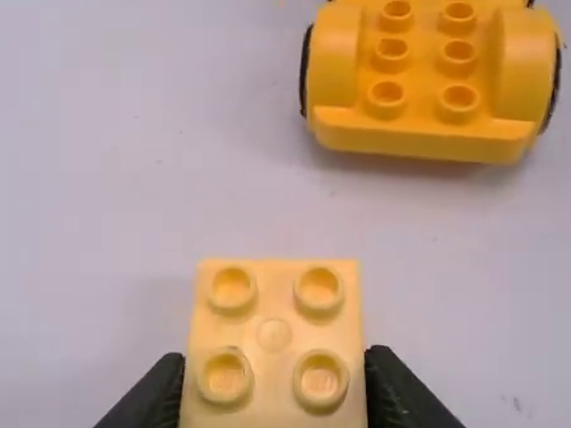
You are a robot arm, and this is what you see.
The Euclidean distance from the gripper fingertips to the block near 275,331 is 1.0 cm.
